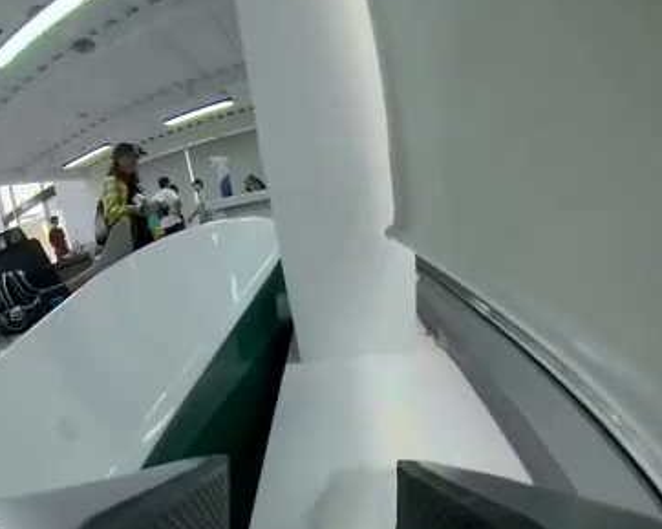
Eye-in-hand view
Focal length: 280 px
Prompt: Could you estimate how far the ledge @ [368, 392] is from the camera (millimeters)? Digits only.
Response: 347

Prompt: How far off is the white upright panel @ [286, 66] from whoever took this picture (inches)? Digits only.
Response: 13.6

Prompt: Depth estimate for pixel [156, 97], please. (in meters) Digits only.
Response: 3.435

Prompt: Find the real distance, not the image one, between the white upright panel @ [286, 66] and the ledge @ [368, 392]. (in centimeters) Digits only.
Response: 45.7

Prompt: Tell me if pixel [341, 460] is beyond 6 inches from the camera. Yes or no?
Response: Yes

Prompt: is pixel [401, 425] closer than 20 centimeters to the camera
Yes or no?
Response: No

